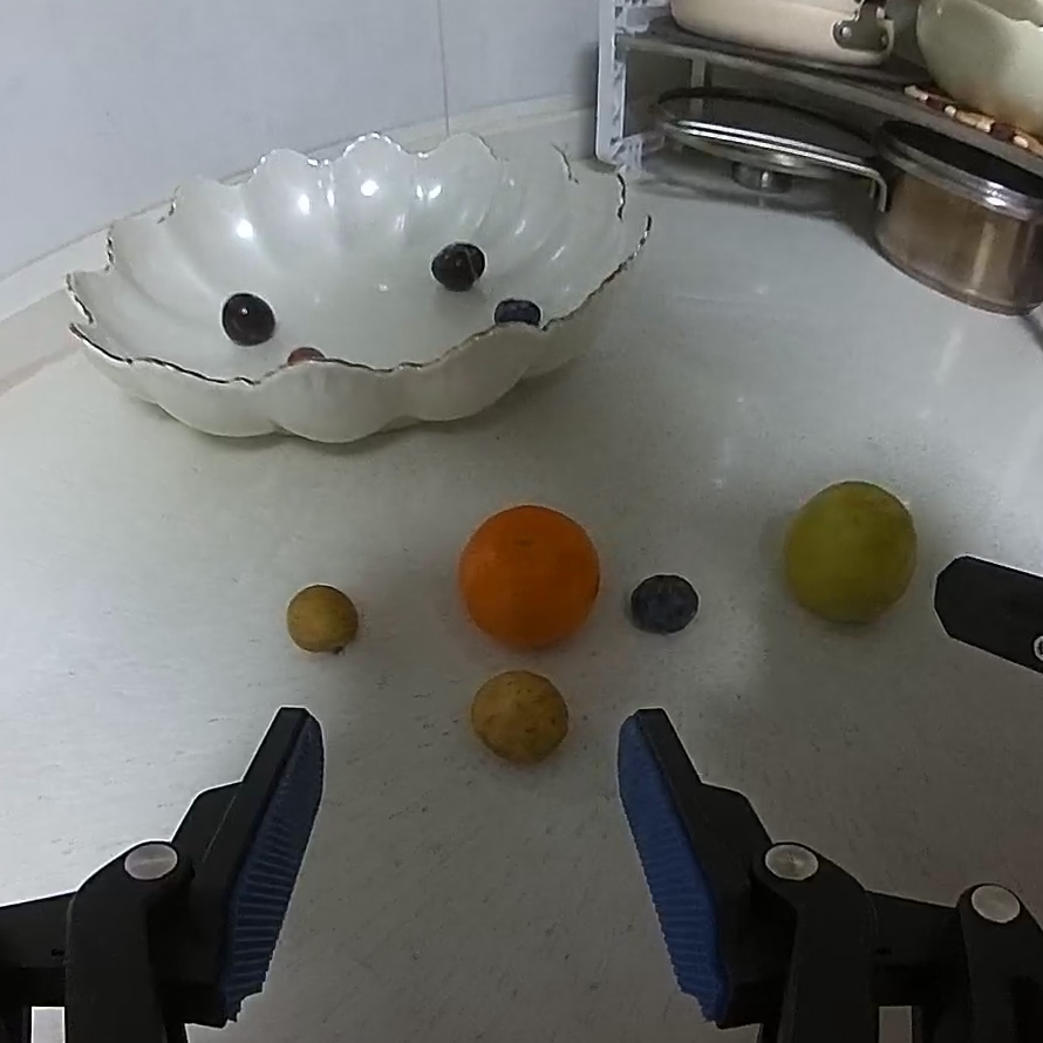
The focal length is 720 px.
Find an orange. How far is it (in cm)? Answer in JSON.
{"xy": [526, 567], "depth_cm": 21.7}
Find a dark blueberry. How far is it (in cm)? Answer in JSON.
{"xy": [663, 605], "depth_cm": 23.1}
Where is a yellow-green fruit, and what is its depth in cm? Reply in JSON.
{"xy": [852, 536], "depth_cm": 21.2}
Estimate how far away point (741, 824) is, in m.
0.081
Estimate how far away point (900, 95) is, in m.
0.350
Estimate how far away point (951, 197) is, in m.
0.358
